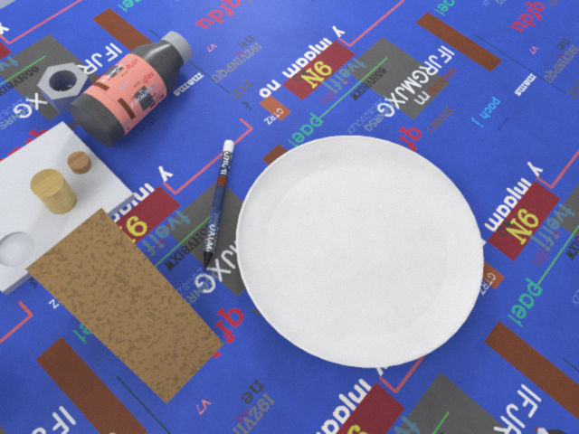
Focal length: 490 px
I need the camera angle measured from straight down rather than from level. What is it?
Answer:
25 degrees
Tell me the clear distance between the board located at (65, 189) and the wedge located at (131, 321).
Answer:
4.0 cm
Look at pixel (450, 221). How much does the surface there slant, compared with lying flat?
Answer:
20 degrees
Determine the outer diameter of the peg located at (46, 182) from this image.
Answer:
2.5 cm
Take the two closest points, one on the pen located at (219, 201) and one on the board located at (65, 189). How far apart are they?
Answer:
6.6 cm
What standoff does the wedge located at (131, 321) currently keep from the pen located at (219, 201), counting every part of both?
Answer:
2.9 cm
